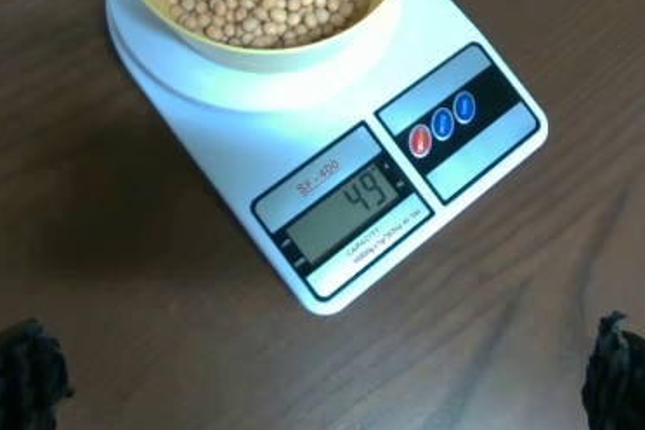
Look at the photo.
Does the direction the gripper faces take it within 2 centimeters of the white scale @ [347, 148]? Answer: No
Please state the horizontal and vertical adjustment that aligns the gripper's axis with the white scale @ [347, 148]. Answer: Right by 0.3 inches, then down by 1.4 inches
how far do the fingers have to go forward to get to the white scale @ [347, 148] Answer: 6.6 inches
